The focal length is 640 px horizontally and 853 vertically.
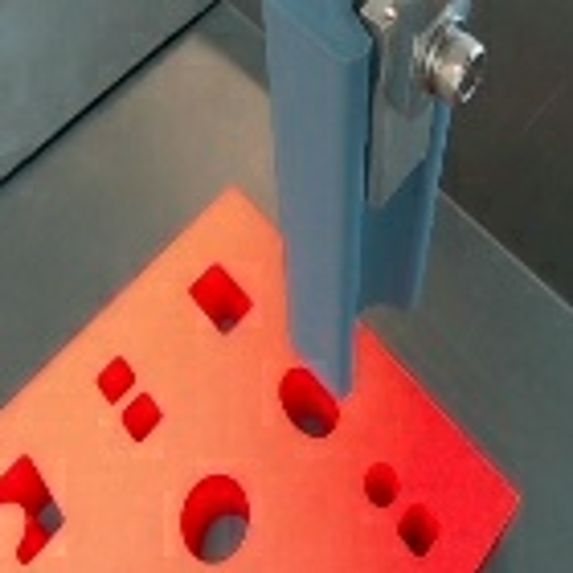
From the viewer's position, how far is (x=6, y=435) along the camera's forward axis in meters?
0.361

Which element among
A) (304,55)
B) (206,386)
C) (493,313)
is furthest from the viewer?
(493,313)

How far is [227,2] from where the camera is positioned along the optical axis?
22.67 inches

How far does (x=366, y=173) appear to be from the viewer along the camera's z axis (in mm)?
139

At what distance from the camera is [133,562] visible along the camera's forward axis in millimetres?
328

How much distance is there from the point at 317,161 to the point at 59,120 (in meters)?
0.433

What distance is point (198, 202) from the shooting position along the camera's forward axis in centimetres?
48.2

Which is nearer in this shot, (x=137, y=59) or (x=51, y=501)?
(x=51, y=501)

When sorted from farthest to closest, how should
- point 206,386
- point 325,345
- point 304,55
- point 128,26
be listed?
point 128,26, point 206,386, point 325,345, point 304,55

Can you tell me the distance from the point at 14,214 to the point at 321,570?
0.315 meters

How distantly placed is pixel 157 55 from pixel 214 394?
0.919ft

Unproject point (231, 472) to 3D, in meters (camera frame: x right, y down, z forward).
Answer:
(-0.029, 0.074, 0.343)

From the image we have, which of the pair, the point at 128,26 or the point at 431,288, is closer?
the point at 431,288

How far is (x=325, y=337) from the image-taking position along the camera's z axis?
173 mm

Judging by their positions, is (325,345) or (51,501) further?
(51,501)

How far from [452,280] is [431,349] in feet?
0.147

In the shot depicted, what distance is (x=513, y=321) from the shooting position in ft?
1.393

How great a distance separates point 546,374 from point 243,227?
0.208m

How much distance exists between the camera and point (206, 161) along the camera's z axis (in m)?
0.498

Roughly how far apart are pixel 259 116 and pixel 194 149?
0.056m

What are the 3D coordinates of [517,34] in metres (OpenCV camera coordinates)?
(0.130, -0.106, 0.350)

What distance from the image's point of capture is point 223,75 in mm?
536

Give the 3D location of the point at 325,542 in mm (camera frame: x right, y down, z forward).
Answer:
(20, 97, 325)
